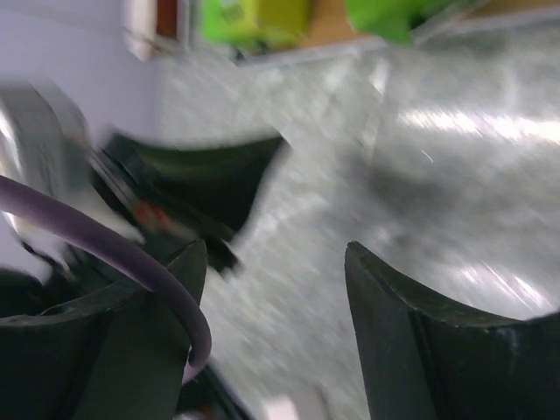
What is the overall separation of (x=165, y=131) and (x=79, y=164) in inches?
21.17

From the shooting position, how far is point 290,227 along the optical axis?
0.358 meters

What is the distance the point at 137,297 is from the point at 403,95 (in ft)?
0.740

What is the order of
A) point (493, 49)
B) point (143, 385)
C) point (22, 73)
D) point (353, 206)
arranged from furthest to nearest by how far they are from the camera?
point (22, 73)
point (353, 206)
point (493, 49)
point (143, 385)

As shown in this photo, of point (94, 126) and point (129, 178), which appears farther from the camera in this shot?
point (94, 126)

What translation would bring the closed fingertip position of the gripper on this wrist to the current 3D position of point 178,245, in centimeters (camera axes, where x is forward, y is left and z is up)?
(3.8, 5.3, -0.2)

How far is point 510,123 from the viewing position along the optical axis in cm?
19.3

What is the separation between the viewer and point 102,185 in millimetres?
169

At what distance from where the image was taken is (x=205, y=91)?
1.630ft

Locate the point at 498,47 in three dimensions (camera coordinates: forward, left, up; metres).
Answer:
(0.195, -0.122, 0.092)

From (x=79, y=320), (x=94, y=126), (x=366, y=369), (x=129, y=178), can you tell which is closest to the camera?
(x=79, y=320)

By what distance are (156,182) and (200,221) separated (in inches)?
1.48

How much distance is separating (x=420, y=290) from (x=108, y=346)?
0.075 meters

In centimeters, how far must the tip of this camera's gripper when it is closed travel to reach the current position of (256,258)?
27.1

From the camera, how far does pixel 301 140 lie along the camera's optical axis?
0.336 meters

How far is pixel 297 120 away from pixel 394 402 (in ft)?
0.956

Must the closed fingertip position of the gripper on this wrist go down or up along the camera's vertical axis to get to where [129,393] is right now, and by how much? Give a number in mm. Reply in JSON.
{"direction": "down", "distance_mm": 24}

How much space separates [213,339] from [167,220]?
0.410 meters

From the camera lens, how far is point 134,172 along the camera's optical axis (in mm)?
169

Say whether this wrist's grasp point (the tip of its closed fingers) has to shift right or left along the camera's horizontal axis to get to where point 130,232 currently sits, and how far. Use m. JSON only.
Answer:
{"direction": "left", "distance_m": 0.069}

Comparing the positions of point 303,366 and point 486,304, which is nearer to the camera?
point 486,304

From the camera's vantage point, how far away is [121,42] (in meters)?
0.611

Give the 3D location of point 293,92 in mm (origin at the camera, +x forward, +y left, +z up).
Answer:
(342, -7, 115)

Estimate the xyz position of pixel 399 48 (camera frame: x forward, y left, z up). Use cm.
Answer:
(24.5, -8.1, 11.5)

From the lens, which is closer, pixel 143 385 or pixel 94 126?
pixel 143 385

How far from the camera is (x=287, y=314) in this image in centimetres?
37.4

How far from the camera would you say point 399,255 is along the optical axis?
0.841 ft
